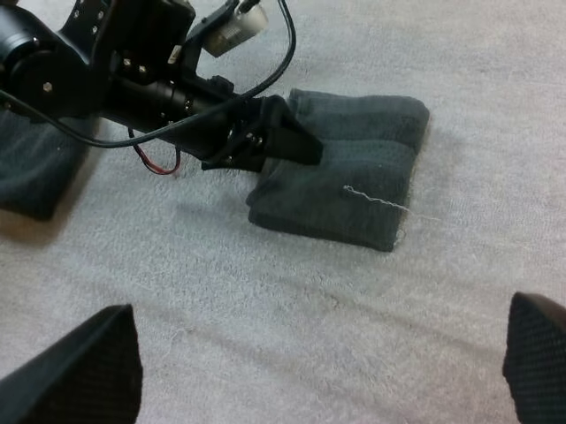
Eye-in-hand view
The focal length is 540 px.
1. distance from camera to point (x=127, y=321)? (in centimetres)
9.8 cm
2. Camera-to-folded dark grey-green towel near (x=355, y=185) range? (in centimetres)
47.8 cm
3. If I drew a straight line from the folded dark grey-green towel near (x=355, y=185) to point (x=127, y=321), how long would it be? (in centimetres)
39.3 cm
4. With point (x=200, y=359) as zero, what's the depth of point (x=78, y=214)? (in centimetres)
9.8 cm
5. Please determine how far apart point (x=417, y=399) and point (x=142, y=77) are. (in centimetres)
31.9 cm
